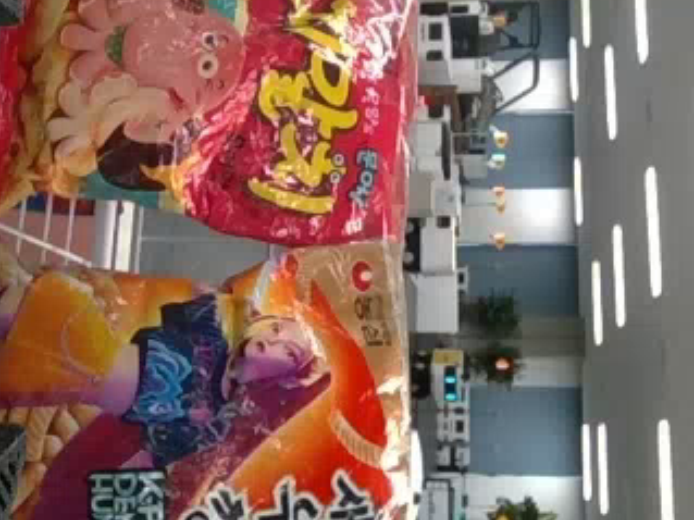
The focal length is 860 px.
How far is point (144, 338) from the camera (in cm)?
36.1
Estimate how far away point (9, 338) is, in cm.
35.8
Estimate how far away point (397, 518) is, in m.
0.394
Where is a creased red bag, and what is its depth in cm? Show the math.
Location: (177, 75)
Endpoints: (0, 36), (413, 84)
Size in pixels = sqrt((413 - 0)**2 + (84 - 36)**2) = 416 px
Physical size ~ 19.4 cm
Depth = focal length * physical size / size in pixels = 860 * 19.4 / 416 = 40.1 cm
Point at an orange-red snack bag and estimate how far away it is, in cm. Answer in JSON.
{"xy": [214, 427], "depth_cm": 35.8}
